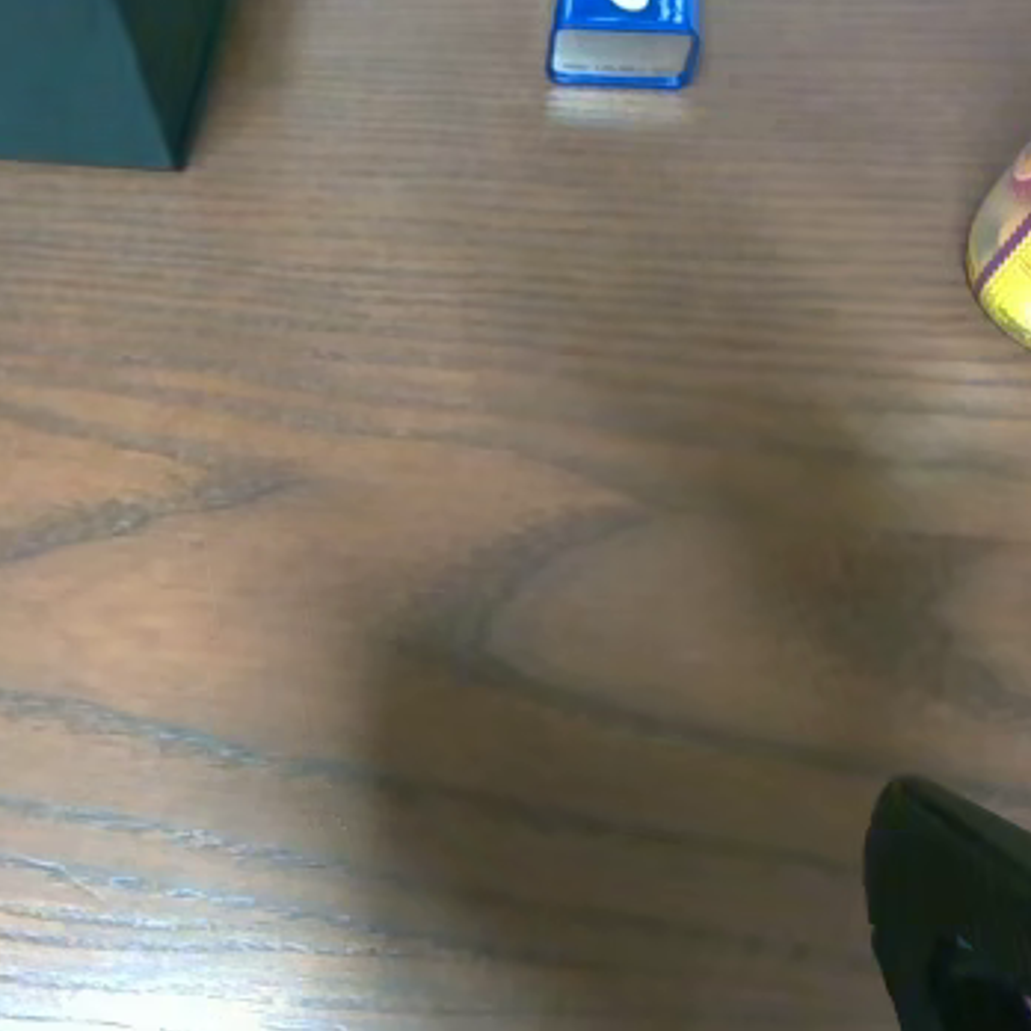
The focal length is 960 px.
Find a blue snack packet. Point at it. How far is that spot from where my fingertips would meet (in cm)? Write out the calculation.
Where the fingertips would meet: pixel (386, 858), depth: about 9.5 cm
Blue snack packet: pixel (623, 39), depth: about 25.1 cm
Forward = object depth - fingertip depth = 25.1 - 9.5 = 15.6 cm
Right of the fingertips: about 6.2 cm
Down from the fingertips: about -15.7 cm
Straight-line distance = sqrt(forward^2 + right^2 + down^2) = sqrt(15.6^2 + 6.2^2 + (-15.7)^2) = 23.0 cm
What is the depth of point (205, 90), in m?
0.274
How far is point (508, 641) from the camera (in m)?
0.208
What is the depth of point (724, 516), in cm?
21.7
